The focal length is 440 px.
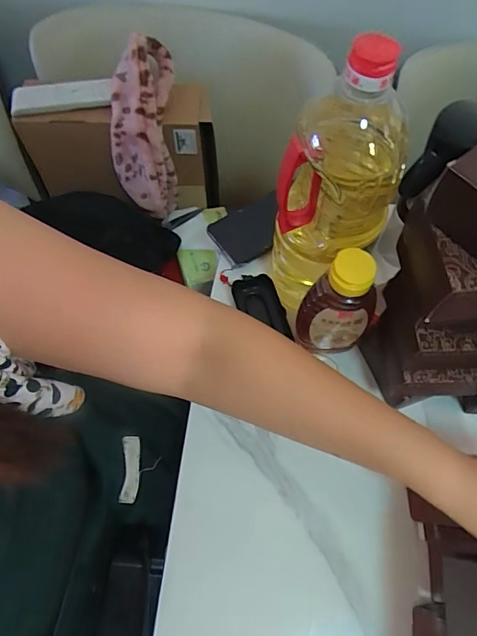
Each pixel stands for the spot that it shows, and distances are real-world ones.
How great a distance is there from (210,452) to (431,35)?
2.137 ft

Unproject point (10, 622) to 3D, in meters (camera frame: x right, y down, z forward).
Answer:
(-0.176, 0.235, 0.331)

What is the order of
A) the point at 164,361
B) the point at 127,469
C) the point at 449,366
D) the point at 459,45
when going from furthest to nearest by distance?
the point at 459,45 > the point at 127,469 > the point at 449,366 > the point at 164,361

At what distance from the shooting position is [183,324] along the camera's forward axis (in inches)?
12.76

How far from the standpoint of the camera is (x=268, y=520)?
443 millimetres

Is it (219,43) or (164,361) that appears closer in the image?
(164,361)

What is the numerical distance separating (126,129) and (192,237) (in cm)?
17.3

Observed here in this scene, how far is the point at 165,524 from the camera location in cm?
48.4

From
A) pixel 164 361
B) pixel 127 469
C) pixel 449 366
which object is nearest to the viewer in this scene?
pixel 164 361

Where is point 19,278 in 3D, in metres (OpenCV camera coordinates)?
(-0.122, -0.021, 0.249)

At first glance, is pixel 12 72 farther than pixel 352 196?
Yes

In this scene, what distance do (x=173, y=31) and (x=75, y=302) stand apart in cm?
61.0

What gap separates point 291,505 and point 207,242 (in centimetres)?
40.7

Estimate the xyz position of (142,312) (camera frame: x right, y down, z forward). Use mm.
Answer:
(-66, -3, 306)

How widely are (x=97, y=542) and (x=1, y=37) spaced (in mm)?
731

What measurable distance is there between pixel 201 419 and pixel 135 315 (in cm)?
21.9

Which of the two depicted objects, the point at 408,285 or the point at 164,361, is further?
the point at 408,285

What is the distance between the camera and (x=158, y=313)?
313 mm

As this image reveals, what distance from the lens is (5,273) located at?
24.3cm

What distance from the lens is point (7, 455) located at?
0.251 m

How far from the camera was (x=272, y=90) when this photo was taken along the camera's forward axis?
0.761 metres

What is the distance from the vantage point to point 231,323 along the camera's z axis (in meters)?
0.344

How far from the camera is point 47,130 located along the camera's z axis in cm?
64.8
